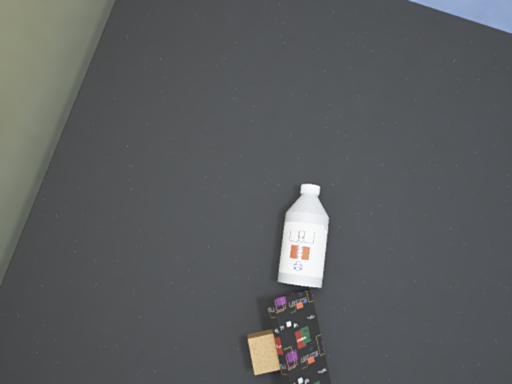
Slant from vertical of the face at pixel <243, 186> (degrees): 90
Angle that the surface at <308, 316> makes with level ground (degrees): 39
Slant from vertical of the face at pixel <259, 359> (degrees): 90
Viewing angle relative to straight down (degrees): 9
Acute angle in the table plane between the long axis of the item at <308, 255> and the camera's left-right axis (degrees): 83
